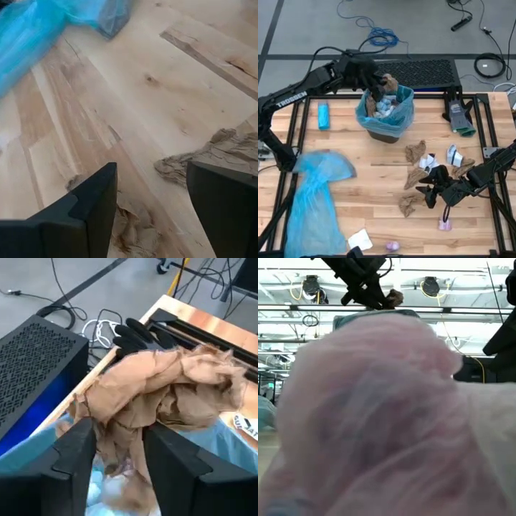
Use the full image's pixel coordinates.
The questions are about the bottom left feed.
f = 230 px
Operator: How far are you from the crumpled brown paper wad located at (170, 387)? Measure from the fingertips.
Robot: 3.1 cm
